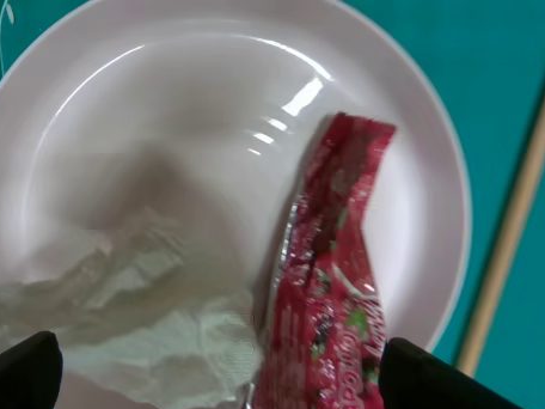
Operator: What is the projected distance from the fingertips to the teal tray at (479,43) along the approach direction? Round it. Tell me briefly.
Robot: 10 cm.
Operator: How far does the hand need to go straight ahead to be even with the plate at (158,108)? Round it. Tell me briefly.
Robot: Roughly 8 cm.
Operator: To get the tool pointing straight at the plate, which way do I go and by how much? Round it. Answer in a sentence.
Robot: The offset is 2 cm left and 4 cm up.
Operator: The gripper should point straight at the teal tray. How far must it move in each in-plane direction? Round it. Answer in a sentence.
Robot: Move 10 cm right and 7 cm up to align with the teal tray.
